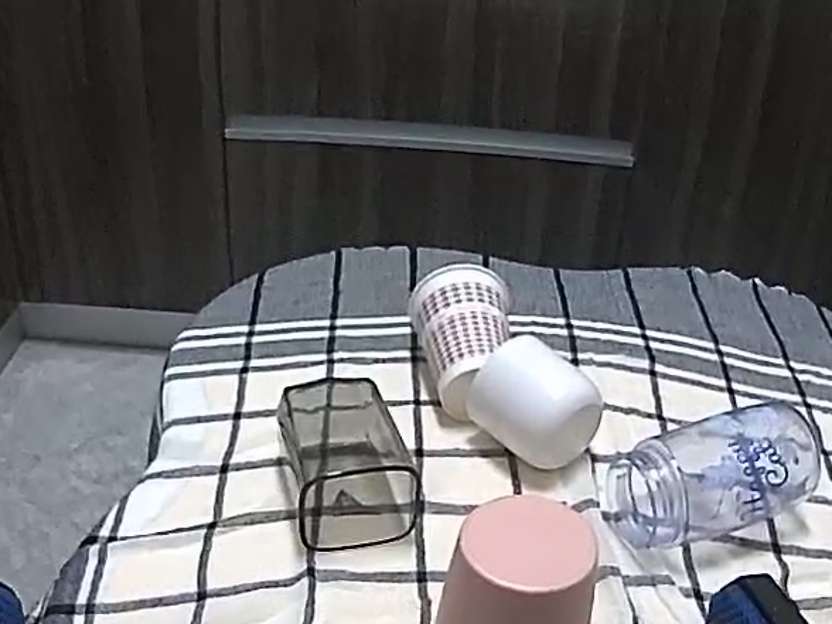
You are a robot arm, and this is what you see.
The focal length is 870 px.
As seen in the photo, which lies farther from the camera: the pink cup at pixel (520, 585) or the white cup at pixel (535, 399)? The white cup
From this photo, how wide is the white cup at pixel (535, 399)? Roughly 8.4 cm
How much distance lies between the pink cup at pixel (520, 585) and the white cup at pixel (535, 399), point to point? Roughly 20.6 cm
